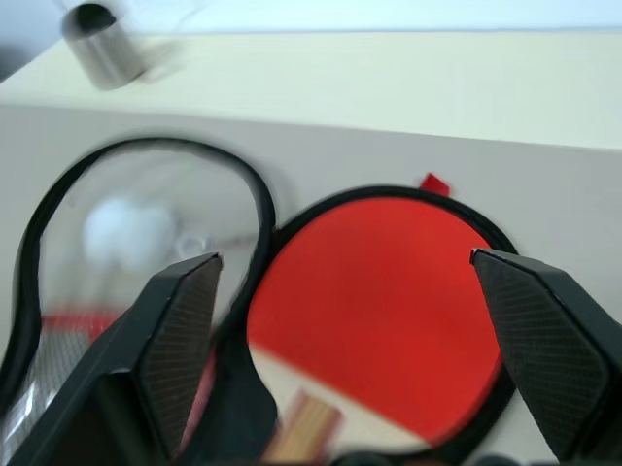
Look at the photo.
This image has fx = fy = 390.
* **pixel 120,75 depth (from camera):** 51.6 cm
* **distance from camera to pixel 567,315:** 6.7 cm
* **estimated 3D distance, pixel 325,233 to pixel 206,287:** 18.9 cm
